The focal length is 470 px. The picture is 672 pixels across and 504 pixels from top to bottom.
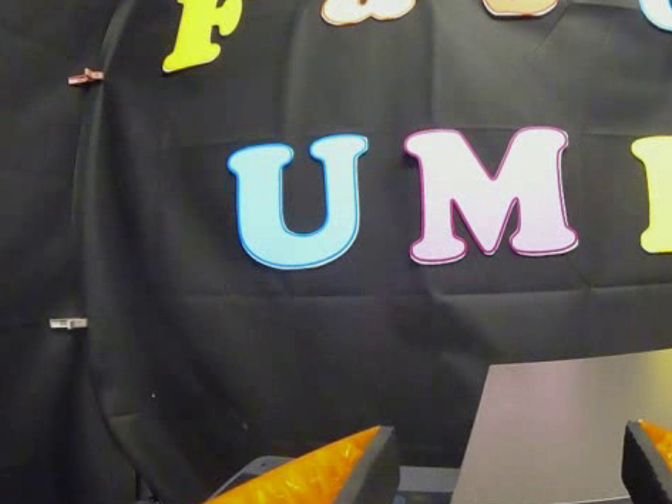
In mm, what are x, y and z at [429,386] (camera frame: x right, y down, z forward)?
(156, 281, 807)

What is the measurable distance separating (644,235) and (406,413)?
23.25 inches

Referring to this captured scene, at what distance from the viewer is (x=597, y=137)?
2.470 ft

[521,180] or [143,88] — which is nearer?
[521,180]

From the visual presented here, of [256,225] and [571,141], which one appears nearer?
[571,141]

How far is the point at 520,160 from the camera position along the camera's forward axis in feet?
2.60

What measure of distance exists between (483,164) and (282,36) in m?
0.57

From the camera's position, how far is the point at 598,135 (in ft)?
2.47

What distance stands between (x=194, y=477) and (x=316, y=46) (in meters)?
1.11

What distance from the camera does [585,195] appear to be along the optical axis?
0.75 meters

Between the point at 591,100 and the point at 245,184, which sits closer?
the point at 591,100

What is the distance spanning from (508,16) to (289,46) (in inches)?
18.76

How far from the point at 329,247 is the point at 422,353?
0.916ft

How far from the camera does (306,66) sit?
0.92 metres

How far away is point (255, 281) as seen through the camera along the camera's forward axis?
91.2cm

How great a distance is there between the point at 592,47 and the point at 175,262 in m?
1.00

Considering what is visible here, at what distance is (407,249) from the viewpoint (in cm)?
83.5

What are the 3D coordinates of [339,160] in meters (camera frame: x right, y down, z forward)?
(0.000, -0.197, 0.881)

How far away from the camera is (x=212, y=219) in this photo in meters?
0.95

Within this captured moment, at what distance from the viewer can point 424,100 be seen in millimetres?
848

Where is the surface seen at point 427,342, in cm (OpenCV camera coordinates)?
(15.9, 18.7, 81.5)
